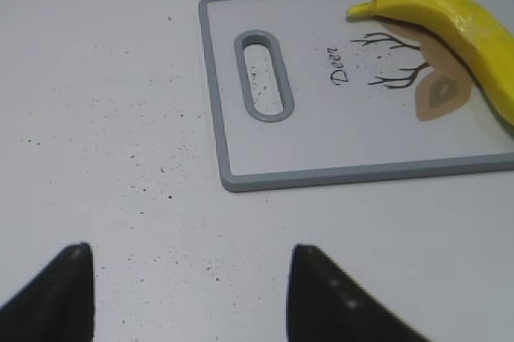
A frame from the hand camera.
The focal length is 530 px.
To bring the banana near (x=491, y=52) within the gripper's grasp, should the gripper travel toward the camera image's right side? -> Yes
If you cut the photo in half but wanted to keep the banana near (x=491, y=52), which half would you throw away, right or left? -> Left
